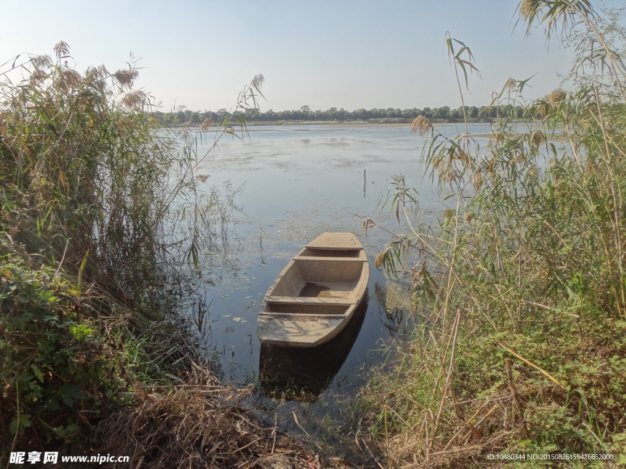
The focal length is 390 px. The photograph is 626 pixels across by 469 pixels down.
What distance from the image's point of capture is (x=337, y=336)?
14.3ft

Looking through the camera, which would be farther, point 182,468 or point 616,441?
point 182,468

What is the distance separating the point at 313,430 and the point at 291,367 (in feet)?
2.87

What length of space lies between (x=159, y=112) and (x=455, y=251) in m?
4.43

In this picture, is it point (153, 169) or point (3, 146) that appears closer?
point (3, 146)

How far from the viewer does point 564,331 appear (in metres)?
2.47

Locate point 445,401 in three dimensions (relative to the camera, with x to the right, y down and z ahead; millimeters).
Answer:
(830, 1044, 2459)

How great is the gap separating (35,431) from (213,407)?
3.30 ft

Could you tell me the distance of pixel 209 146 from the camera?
2100cm

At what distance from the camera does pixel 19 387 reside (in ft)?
6.13

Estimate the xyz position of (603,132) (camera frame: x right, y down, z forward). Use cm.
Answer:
(178, -63, 242)

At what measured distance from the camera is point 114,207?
4.20 m

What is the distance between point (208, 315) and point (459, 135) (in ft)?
12.1

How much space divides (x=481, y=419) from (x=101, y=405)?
2117 mm

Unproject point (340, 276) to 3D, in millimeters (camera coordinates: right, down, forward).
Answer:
(405, 619, 5738)

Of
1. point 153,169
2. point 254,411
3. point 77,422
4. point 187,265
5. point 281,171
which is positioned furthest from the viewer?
point 281,171

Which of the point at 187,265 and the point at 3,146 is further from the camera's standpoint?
the point at 187,265

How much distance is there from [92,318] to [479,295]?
112 inches

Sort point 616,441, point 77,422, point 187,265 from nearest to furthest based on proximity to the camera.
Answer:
1. point 616,441
2. point 77,422
3. point 187,265

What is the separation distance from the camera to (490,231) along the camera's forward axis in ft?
9.69

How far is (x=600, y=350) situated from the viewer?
7.07ft

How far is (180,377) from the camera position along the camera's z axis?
11.2 ft

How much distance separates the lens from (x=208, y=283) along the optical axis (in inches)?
233
